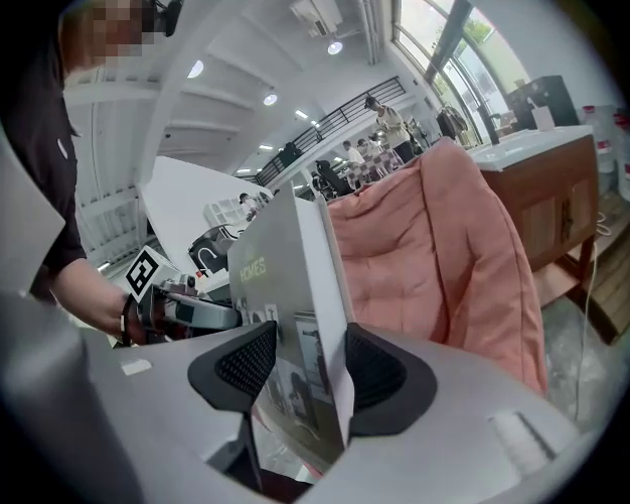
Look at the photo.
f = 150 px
**Question:** point [260, 140] further than 3 m from cam
Return a boolean.
**Answer:** True

**Question:** point [369, 219] further than 0.2 m from cam
Return a boolean.
**Answer:** True

**Question:** point [238, 209] further than 8.2 m from cam
Return a boolean.
**Answer:** False

**Question:** point [419, 277] further than 0.73 m from cam
Return a boolean.
**Answer:** False

**Question:** point [189, 204] further than 5 m from cam
Return a boolean.
**Answer:** False

**Question:** point [266, 172] further than 4 m from cam
Return a boolean.
**Answer:** True

